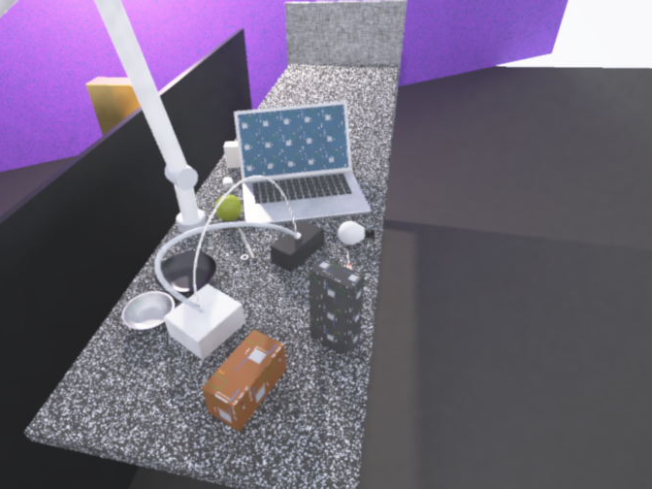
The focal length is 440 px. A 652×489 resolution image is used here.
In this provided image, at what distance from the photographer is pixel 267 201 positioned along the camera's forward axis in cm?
115.5

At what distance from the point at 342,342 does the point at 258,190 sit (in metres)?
0.582

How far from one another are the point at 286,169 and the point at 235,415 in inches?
30.53

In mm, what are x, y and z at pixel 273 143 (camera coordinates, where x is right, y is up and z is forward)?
(-152, 289, 1235)

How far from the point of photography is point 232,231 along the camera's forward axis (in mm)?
1071

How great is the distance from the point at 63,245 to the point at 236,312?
531 mm

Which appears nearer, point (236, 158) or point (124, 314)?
point (124, 314)

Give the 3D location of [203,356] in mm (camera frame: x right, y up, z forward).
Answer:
(-219, -200, 761)

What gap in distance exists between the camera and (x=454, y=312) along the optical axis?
2092 millimetres

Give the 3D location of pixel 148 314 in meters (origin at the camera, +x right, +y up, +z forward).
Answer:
(-0.354, -0.141, 0.844)

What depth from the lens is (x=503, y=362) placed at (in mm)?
1881

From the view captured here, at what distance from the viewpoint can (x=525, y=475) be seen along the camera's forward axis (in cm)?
152.3

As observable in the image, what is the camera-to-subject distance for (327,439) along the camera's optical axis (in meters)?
0.661

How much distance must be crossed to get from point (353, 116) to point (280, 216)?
69.6 cm

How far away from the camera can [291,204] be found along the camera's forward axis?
3.758 ft

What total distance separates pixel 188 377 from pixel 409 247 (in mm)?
1878

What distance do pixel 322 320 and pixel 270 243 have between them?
13.01 inches

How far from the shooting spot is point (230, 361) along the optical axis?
68.3 cm

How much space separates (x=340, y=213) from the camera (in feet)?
3.645
